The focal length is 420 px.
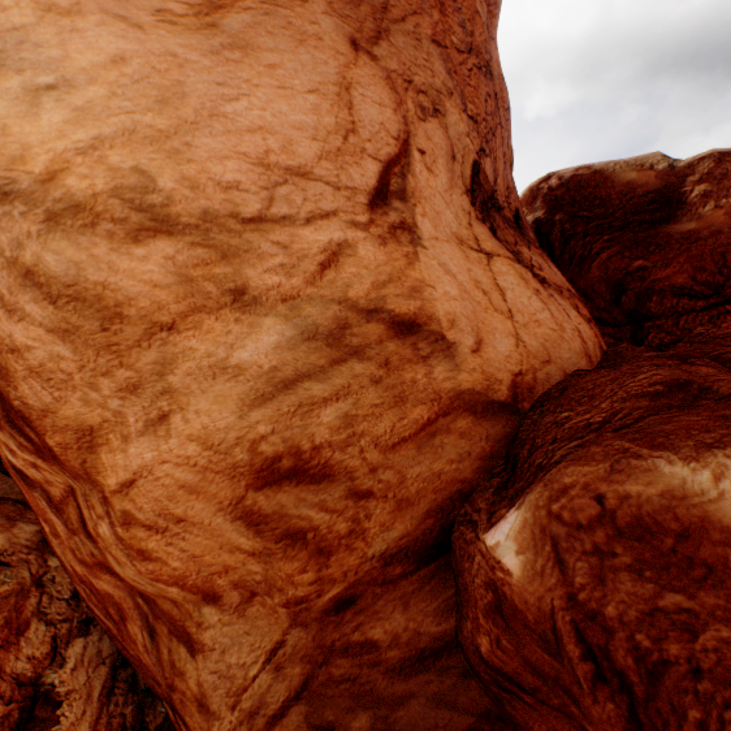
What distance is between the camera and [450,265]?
7577mm

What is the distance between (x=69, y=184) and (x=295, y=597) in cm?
681

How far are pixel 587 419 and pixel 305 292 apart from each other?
4552 mm

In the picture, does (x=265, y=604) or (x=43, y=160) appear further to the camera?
(x=265, y=604)

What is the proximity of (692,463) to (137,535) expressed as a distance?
24.0 ft

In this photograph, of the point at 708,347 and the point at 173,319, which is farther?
the point at 708,347

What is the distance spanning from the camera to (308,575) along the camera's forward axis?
647cm

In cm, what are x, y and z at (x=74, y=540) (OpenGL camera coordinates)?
(-562, -339, -788)

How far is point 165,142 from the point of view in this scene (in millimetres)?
5881

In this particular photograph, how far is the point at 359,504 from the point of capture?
21.3 ft

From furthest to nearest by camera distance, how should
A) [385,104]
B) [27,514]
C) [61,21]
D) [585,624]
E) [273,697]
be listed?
[27,514], [385,104], [273,697], [61,21], [585,624]

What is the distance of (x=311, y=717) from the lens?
6.80 metres

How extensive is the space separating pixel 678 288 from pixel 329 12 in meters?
16.2

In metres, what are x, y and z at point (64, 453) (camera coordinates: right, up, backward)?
(-4.57, -1.34, -6.21)

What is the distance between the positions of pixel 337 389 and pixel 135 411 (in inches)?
117

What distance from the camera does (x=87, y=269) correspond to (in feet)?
17.9

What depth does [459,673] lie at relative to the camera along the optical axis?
275 inches

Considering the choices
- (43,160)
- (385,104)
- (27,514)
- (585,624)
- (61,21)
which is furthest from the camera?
(27,514)

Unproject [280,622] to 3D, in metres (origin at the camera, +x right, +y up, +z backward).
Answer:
(-1.42, -4.29, -6.81)

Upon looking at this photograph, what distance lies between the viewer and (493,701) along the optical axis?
22.5 feet

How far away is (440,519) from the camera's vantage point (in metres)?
6.93

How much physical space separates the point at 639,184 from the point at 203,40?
64.8ft

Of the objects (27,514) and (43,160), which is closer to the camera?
(43,160)
